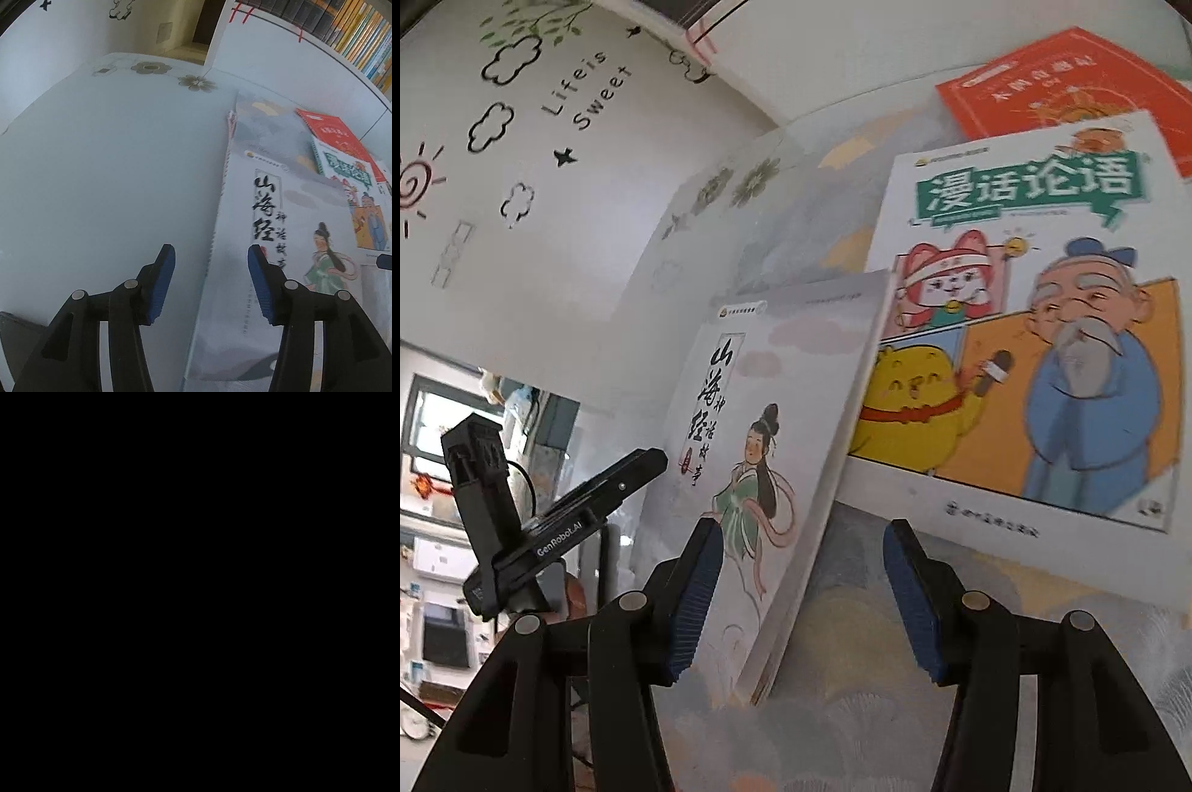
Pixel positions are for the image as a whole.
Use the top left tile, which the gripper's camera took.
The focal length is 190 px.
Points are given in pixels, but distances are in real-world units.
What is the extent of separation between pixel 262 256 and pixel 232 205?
60 mm

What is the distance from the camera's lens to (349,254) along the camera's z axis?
0.147 meters

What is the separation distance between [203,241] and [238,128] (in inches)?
6.23

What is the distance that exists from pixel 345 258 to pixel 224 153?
18.5 centimetres

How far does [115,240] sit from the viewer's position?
13.1 cm

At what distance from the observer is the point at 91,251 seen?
0.401 ft

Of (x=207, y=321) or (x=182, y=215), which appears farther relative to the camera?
(x=182, y=215)

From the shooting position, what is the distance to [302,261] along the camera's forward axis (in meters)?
0.132

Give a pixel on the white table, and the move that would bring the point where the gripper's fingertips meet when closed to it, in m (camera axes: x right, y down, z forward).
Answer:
(91, 181), offset (-0.107, -0.053, 0.025)

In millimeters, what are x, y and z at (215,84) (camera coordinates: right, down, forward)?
(35, -222, 319)

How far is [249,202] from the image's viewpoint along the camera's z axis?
15.3cm

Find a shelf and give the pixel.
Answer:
(372, 96)

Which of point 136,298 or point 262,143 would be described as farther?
point 262,143

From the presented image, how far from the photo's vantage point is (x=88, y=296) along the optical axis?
6.9 centimetres

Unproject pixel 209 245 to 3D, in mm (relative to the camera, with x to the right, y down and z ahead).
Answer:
(10, 39, 143)

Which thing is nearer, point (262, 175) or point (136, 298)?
point (136, 298)

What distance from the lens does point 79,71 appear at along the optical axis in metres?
0.279

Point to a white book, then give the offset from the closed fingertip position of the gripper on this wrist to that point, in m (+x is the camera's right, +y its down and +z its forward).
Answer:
(272,211), offset (0.058, -0.025, 0.024)

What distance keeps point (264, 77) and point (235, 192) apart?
0.370 m

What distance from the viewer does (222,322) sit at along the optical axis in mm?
98
